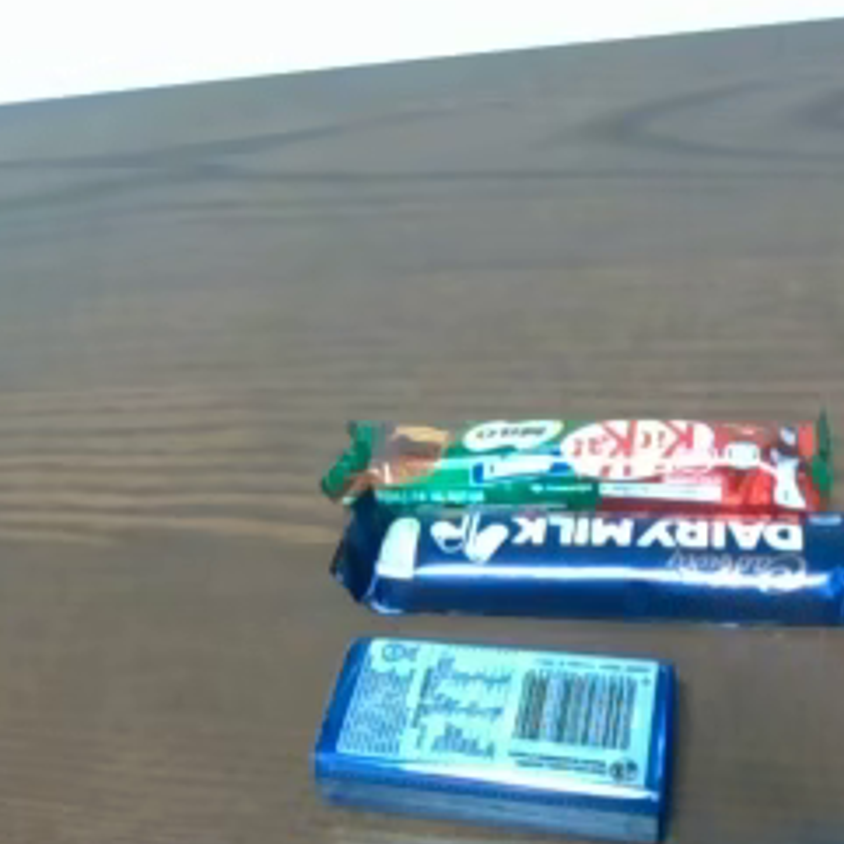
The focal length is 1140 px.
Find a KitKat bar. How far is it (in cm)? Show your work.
Pixel: (614, 467)
Opposite edges: (337, 465), (828, 465)
Span in pixels = 828 − 337 = 491 px
Real span ≈ 13.6 cm
Distance from the camera = focal length × real span ÷ span in pixels = 1140 × 13.6 ÷ 491 = 31.6 cm
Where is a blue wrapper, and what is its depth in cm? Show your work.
Pixel: (527, 562)
Opposite edges: (616, 616), (620, 514)
Span in pixels = √((620 − 616)² + (616 − 514)²) = 102 px
Real span ≈ 2.7 cm
Distance from the camera = focal length × real span ÷ span in pixels = 1140 × 2.7 ÷ 102 = 30.2 cm
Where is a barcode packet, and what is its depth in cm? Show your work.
Pixel: (481, 733)
Opposite edges: (322, 720), (667, 754)
Span in pixels = √((667 − 322)² + (754 − 720)²) = 347 px
Real span ≈ 7.7 cm
Distance from the camera = focal length × real span ÷ span in pixels = 1140 × 7.7 ÷ 347 = 25.3 cm
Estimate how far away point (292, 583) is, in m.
0.324
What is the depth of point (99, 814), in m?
0.279
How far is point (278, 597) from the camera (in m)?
0.322
